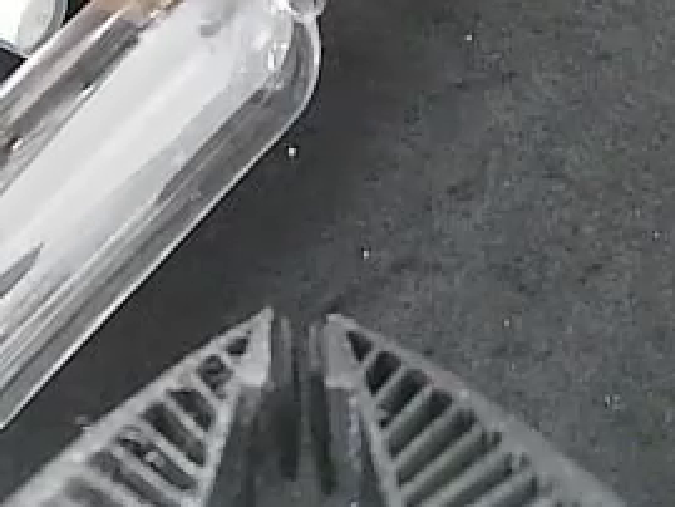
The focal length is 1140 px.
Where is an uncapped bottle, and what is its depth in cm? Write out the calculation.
Position in the image: (74, 186)
Opposite edges: (29, 57), (195, 224)
Apparent size = √((195 - 29)² + (224 - 57)²) = 235 px
Actual size ≈ 3.8 cm
Depth = focal length × actual size / apparent size = 1140 × 3.8 / 235 = 18.4 cm
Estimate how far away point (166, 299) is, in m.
0.202
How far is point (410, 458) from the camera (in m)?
0.110
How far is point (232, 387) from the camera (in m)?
0.122
